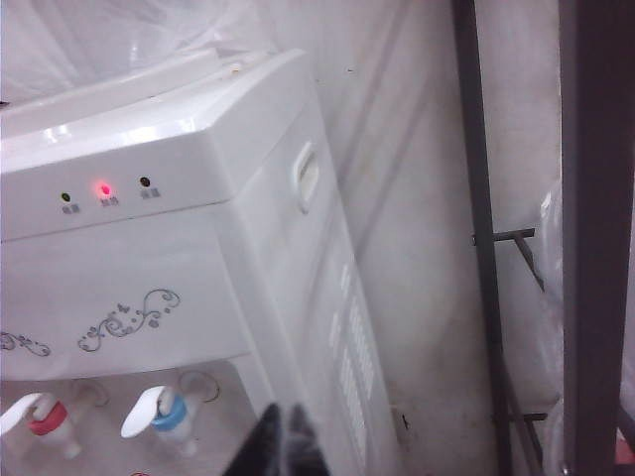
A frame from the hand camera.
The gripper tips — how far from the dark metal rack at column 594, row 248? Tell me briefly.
About 7.7 in.
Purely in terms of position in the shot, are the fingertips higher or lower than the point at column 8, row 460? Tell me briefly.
In the shot, the fingertips appear higher than the point at column 8, row 460.
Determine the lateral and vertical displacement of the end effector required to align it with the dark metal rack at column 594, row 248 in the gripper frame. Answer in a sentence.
Move the gripper 5.5 in right and 1.6 in down.
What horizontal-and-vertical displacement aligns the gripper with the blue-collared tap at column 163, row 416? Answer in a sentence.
Translate 3.9 in left and 6.9 in down.
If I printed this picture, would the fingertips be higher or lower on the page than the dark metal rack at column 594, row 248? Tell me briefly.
The fingertips are lower in the picture.
